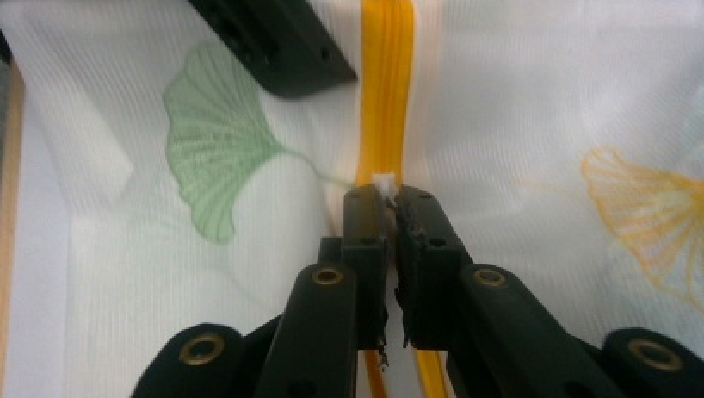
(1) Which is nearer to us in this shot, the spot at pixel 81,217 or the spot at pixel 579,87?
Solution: spot at pixel 81,217
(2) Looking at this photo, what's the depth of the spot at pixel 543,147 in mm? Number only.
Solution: 136
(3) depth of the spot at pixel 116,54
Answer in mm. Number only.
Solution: 126
